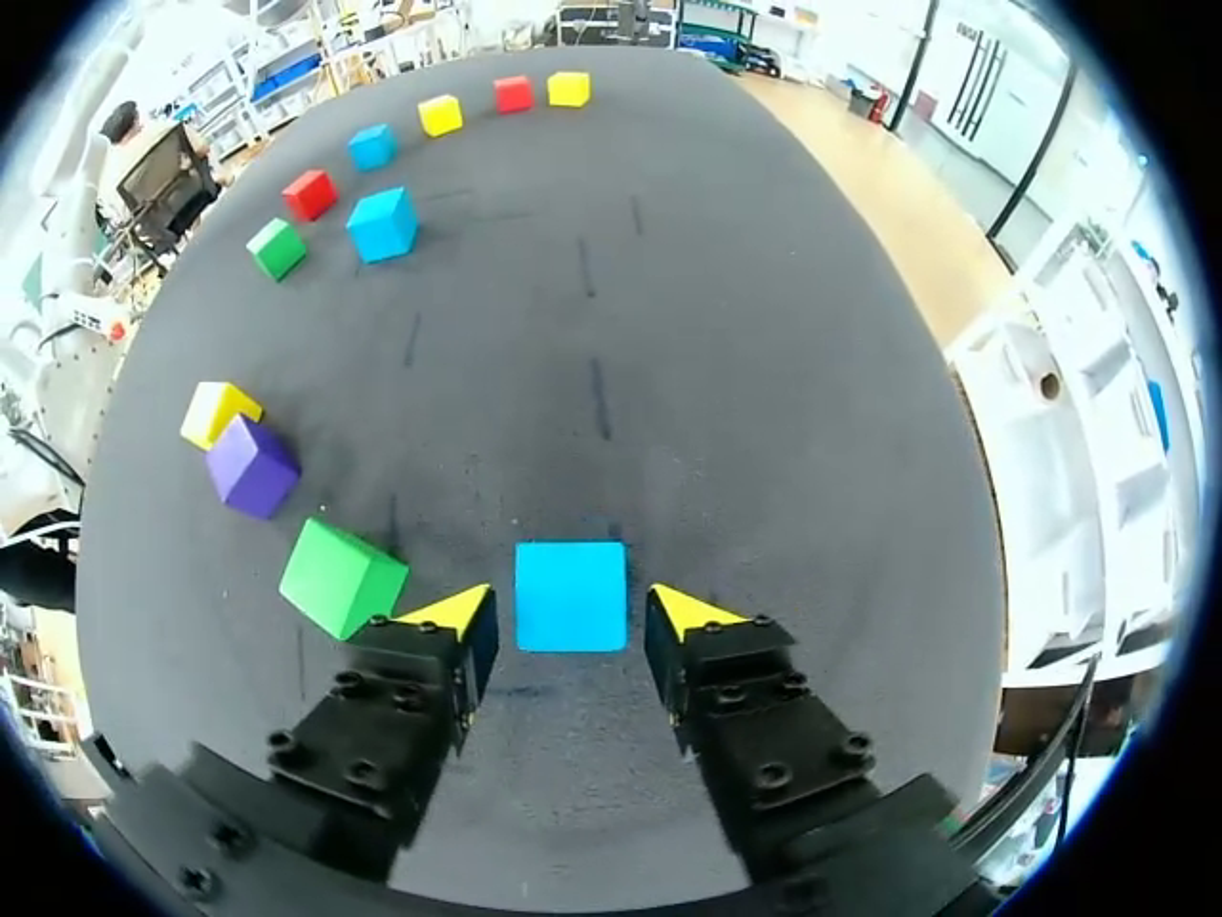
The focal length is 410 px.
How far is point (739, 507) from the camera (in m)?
0.14
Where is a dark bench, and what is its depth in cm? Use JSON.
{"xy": [764, 363], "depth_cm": 16.4}
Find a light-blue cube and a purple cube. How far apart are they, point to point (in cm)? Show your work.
Light-blue cube: at (571, 577), depth: about 10.4 cm
Purple cube: at (254, 467), depth: about 11.9 cm
Offset across the image: about 12.8 cm
Depth offset = 11.9 - 10.4 = 1.5 cm
Distance = sqrt(offset across the image^2 + depth offset^2) = sqrt(12.8^2 + 1.5^2) = 12.9 cm
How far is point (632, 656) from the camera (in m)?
0.12
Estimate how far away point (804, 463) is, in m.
0.15
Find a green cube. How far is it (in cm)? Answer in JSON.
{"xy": [344, 577], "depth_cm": 10.2}
